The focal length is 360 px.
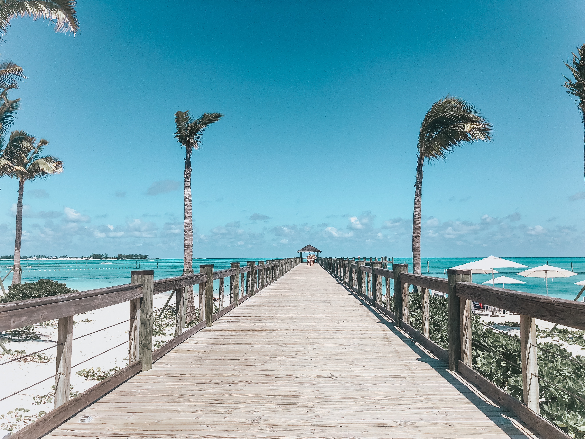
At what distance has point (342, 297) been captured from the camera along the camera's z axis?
1101 centimetres

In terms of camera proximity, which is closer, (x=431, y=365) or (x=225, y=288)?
(x=431, y=365)

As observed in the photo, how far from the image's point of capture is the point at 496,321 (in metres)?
16.8

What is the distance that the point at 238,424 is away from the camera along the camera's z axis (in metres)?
2.75

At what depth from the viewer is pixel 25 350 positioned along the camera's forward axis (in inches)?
415

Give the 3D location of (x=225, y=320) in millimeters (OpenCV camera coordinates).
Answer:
(-1352, 2024, 7285)

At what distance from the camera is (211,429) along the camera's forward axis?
105 inches

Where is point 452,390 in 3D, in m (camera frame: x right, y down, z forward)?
(1.52, 1.62, 3.45)

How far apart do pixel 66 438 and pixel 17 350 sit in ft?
33.1

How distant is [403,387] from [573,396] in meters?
1.41

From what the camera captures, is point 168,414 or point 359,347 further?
point 359,347

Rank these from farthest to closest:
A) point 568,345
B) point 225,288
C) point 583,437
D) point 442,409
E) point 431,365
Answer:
point 225,288 → point 568,345 → point 431,365 → point 442,409 → point 583,437

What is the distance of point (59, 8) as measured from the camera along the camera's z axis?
9.11m

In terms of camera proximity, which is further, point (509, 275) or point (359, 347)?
point (509, 275)

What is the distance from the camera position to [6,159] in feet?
60.8

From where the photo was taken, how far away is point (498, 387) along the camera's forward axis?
315 cm

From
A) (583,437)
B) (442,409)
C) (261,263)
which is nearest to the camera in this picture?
(583,437)

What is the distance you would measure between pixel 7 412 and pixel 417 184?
13305 millimetres

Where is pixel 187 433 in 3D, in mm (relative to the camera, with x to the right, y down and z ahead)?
(-749, 1529, 2602)

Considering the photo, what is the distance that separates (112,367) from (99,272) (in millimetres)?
78547

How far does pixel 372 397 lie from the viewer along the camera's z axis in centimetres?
328

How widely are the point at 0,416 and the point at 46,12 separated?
9040 millimetres

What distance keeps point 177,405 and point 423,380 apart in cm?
242
